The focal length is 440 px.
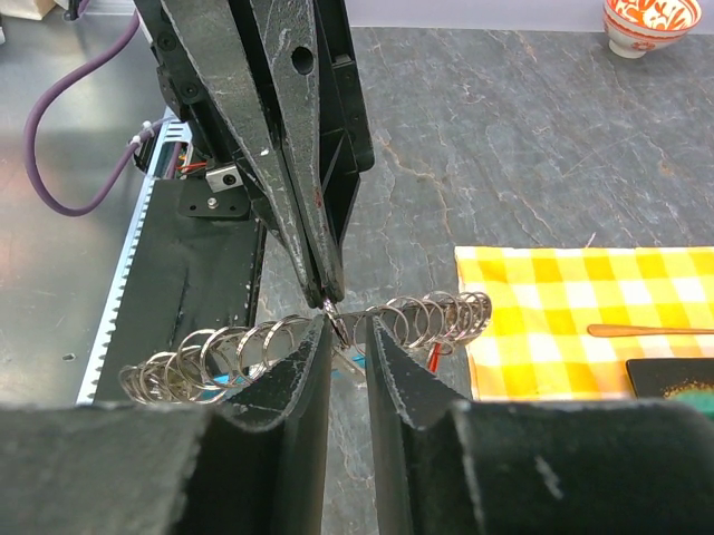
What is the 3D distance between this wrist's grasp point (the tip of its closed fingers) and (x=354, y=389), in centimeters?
22.1

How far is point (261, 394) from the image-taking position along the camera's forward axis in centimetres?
8.6

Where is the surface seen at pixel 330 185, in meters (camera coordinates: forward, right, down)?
(0.190, -0.011, -0.036)

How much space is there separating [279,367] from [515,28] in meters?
0.671

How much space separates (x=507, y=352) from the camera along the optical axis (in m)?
0.365

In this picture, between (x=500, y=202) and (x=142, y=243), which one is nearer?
(x=142, y=243)

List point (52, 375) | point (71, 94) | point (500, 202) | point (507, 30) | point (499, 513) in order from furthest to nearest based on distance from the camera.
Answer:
point (507, 30)
point (71, 94)
point (500, 202)
point (52, 375)
point (499, 513)

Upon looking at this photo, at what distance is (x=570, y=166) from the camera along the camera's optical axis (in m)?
0.480

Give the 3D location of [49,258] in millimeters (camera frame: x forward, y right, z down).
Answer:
(410, -290, -10)

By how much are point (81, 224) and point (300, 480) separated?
0.460 meters

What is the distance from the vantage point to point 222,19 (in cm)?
14.2

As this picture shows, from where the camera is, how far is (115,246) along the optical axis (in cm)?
41.8

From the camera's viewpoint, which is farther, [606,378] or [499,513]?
[606,378]

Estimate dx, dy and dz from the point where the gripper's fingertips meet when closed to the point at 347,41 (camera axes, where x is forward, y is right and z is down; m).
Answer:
(0.031, -0.001, -0.115)

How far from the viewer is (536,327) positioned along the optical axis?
37.7 cm

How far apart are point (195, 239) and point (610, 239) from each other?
0.410 metres

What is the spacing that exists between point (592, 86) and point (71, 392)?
658 mm

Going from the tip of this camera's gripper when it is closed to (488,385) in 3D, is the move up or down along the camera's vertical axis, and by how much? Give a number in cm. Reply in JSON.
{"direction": "down", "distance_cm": 7.4}

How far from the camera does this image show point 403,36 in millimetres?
595

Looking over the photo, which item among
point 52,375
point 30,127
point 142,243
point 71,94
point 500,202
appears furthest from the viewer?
point 71,94

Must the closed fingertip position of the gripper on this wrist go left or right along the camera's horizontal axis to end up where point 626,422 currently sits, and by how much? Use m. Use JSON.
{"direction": "right", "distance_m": 0.023}

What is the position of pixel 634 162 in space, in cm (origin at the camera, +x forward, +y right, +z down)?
(48.4, 31.3, -11.9)

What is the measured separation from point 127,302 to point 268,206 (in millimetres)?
259

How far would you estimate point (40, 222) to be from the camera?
16.89 inches

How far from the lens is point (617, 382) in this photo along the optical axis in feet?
1.171

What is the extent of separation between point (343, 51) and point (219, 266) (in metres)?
0.273

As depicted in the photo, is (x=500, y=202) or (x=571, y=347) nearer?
(x=571, y=347)
